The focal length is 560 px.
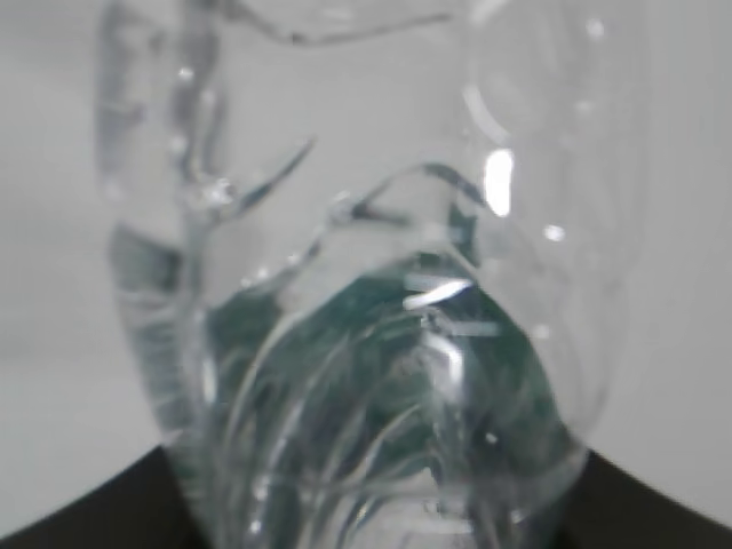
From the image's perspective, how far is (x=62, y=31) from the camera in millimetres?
288

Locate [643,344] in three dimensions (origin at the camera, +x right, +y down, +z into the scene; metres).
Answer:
(0.176, 0.058, 0.362)

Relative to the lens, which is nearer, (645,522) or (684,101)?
(645,522)

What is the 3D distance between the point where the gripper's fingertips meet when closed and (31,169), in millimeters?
248

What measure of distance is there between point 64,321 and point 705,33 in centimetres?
41.3

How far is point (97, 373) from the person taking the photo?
34.6 centimetres

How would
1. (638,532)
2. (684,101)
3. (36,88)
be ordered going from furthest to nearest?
(684,101), (36,88), (638,532)

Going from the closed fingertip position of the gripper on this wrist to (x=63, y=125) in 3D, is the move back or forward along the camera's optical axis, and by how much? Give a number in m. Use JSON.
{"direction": "forward", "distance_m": 0.177}

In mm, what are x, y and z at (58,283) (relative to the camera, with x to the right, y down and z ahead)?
(-171, 16, 312)

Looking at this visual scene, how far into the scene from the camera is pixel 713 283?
35.0 centimetres

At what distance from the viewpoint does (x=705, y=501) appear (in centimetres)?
36.1

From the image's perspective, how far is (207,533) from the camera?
0.220 feet

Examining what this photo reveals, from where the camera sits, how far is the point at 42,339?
31.0 cm

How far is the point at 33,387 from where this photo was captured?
0.311 metres

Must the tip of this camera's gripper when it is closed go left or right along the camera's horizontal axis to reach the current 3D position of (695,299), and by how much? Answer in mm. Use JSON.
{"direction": "right", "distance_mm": 205}

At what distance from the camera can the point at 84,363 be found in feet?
1.103

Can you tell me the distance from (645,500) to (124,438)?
1.221 feet

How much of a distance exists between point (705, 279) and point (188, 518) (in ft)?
1.204

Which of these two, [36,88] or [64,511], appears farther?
[36,88]

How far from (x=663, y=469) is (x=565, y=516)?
35.9 centimetres

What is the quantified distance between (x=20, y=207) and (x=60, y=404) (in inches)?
4.64

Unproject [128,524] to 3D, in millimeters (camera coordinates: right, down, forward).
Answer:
(-26, 30, 62)

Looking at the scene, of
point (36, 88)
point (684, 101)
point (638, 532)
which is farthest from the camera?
point (684, 101)

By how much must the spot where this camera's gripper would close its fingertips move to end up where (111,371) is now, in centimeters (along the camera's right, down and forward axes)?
(-16.0, 4.8, 23.3)

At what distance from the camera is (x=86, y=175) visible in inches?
12.40

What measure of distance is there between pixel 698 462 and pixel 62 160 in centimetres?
41.9

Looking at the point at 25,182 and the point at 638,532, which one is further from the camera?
the point at 25,182
